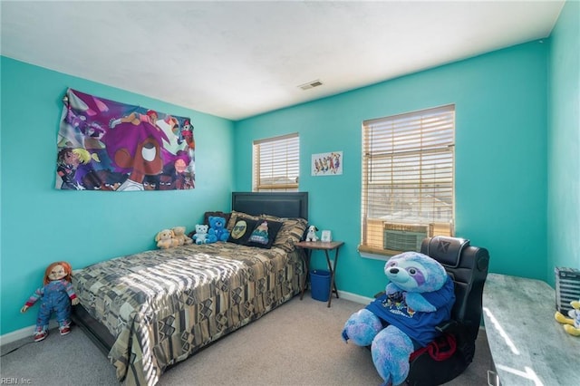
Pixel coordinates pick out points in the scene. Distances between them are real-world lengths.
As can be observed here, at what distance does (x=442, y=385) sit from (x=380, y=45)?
2.68 m

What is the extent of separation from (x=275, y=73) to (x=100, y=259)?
292 cm

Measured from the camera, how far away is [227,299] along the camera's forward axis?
2340 millimetres

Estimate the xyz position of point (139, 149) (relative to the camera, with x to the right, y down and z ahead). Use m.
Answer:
(-1.94, -0.56, 3.20)

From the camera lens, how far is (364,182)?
3.11 metres

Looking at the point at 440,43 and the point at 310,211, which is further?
the point at 310,211

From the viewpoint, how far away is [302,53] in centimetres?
231

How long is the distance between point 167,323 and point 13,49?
2.75 m

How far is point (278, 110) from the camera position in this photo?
390 centimetres

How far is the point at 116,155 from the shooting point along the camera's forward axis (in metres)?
2.98

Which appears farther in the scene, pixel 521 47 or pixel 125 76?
pixel 125 76

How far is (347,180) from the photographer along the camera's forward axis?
321 centimetres

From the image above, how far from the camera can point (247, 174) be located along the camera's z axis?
4.32 metres

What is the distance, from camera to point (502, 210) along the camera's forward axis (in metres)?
2.26

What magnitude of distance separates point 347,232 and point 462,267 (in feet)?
4.62

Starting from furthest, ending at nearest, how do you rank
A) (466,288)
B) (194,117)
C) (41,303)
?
(194,117) → (41,303) → (466,288)

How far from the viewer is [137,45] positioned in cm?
218

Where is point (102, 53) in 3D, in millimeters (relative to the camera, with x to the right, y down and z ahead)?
(-1715, -1283, 2285)

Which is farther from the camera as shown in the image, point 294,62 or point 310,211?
point 310,211

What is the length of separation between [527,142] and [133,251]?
4.36 m

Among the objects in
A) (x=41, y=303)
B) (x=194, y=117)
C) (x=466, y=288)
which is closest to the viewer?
(x=466, y=288)

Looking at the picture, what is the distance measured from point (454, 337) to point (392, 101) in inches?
92.1

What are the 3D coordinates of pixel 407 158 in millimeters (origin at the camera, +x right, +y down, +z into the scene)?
(1322, -393, 2809)
